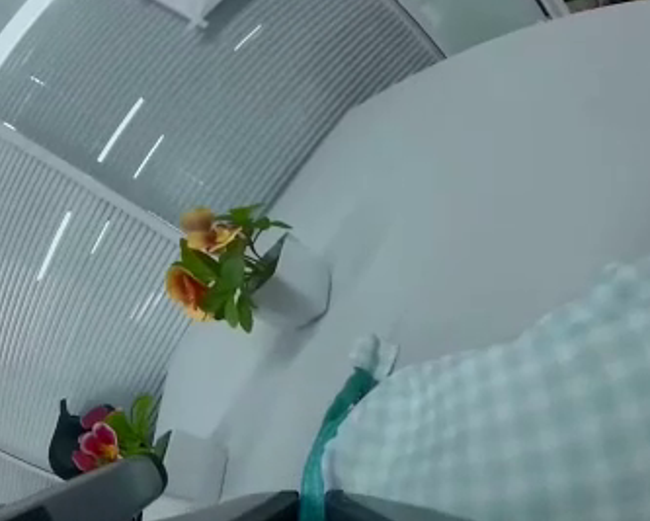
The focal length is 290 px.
Input: How far is it from pixel (147, 360) over to pixel (516, 248) in metres? Answer in JSON.
Output: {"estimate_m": 0.983}
Input: Give me the range from the camera to pixel (147, 360). (Unit: metres) Answer in JSON.
Output: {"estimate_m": 0.804}
Input: Estimate how far from the lens pixel (516, 248) is. (Unit: metres) Answer in JSON.
Output: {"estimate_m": 0.162}
Input: Pixel (418, 84) — depth in metres? Answer in JSON.
Output: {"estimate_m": 0.547}
